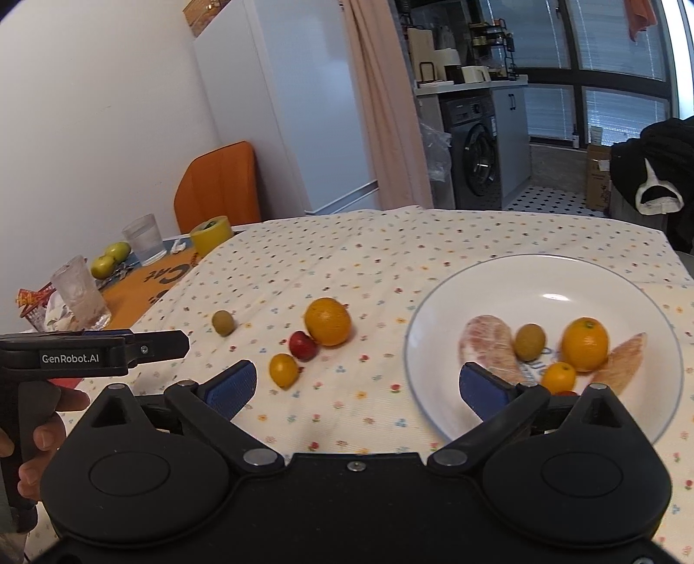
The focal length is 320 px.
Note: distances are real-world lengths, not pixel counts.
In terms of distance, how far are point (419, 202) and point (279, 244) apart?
0.932 m

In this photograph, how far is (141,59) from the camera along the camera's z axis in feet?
2.816

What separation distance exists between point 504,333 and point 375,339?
0.110 meters

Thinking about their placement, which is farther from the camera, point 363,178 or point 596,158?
point 596,158

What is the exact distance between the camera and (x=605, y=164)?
5.235ft

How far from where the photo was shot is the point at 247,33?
0.754m

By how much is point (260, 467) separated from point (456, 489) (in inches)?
1.44

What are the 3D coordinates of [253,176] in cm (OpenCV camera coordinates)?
(-35.8, -38.3, 103.8)

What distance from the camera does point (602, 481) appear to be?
39 mm

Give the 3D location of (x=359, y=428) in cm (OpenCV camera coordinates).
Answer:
(0.2, 9.8, 21.0)

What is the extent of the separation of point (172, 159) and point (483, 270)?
1.337m

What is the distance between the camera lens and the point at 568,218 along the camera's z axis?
0.382 m

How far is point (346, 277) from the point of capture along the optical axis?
381mm

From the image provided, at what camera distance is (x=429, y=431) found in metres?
0.194

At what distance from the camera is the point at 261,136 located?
1.009 meters

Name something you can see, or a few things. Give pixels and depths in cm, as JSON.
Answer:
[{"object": "brown-green fruit", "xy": [529, 342], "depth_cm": 20.6}, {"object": "white plate", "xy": [542, 278], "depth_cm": 25.2}]

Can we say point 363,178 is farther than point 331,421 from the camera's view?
Yes

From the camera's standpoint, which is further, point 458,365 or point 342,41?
point 342,41
